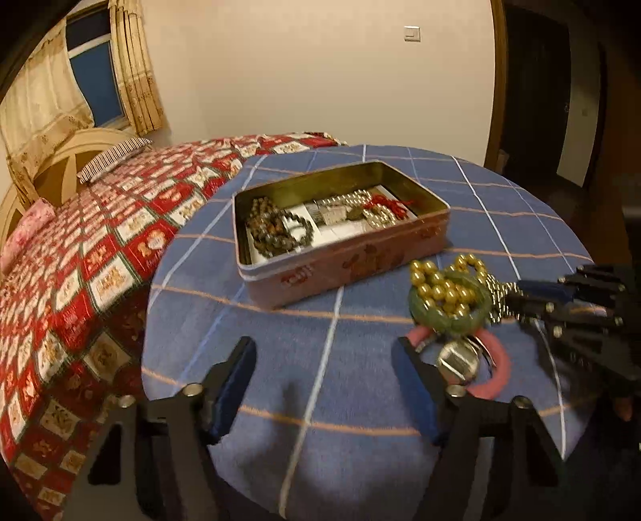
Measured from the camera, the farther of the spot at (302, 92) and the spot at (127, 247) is the spot at (302, 92).
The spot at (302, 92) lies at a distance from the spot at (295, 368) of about 172.9 centimetres.
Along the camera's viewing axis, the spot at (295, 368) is 16.0 centimetres out.
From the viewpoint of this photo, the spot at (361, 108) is 122.1 centimetres away.
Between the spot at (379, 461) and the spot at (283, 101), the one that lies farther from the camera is the spot at (283, 101).
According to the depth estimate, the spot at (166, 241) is 32.5 centimetres from the camera.
